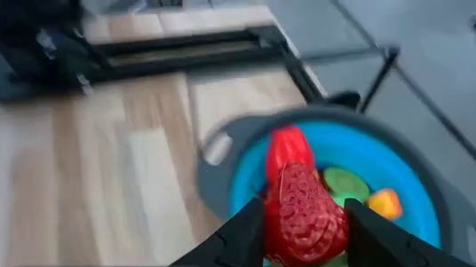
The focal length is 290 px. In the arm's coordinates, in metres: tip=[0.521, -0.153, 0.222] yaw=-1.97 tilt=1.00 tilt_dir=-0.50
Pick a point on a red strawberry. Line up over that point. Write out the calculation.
Red strawberry: pixel (298, 221)
Spot straight below the gripper: (305, 210)
Gap right in the picture ≈ -0.007 m
Gap up in the picture ≈ -0.014 m
Picture right, in the arm's axes = (cos(yaw), sin(yaw)) = (cos(-1.97), sin(-1.97)) = (-0.389, -0.921)
Picture up, in the arm's axes = (-sin(yaw), cos(yaw)) = (0.921, -0.389)
Move = gap right * picture right + gap up * picture up = -0.007 * (-0.389, -0.921) + (-0.014) * (0.921, -0.389) = (-0.010, 0.012) m
New position = tip + move = (0.521, -0.153) + (-0.010, 0.012) = (0.511, -0.141) m
Distance to move = sqrt((-0.010)^2 + 0.012^2) = 0.016 m
Lined up before moving (within 0.02 m)? 0.016 < 0.02, so yes
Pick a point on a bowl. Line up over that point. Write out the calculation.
Bowl: pixel (419, 177)
Spot straight below the gripper: (305, 210)
Gap right in the picture ≈ 0.140 m
Gap up in the picture ≈ 0.099 m
Picture right, in the arm's axes = (cos(yaw), sin(yaw)) = (cos(-1.97), sin(-1.97)) = (-0.389, -0.921)
Picture up, in the arm's axes = (-sin(yaw), cos(yaw)) = (0.921, -0.389)
Move = gap right * picture right + gap up * picture up = 0.140 * (-0.389, -0.921) + 0.099 * (0.921, -0.389) = (0.037, -0.167) m
New position = tip + move = (0.521, -0.153) + (0.037, -0.167) = (0.558, -0.320) m
Distance to move = sqrt(0.037^2 + (-0.167)^2) = 0.171 m
Lined up before moving (within 0.02 m)? 0.171 >= 0.02, so no
